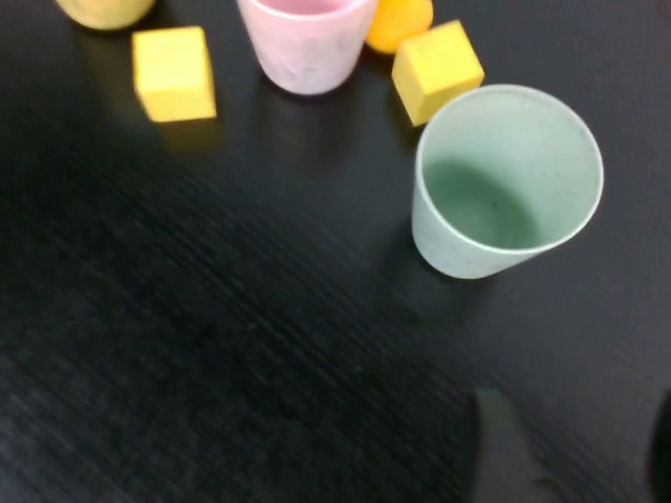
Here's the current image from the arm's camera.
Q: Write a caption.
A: Colorful cups and yellow cubes on a black tabletop.
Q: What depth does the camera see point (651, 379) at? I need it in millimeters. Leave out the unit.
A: 352
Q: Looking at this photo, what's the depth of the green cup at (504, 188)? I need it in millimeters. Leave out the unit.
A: 364
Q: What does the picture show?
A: Pastel cups, yellow cubes and a rounded orange object sit on a black surface, with blurry dark shapes at the bottom right.
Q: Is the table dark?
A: Yes, it's black.
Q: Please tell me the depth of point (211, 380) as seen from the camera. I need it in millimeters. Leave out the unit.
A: 336
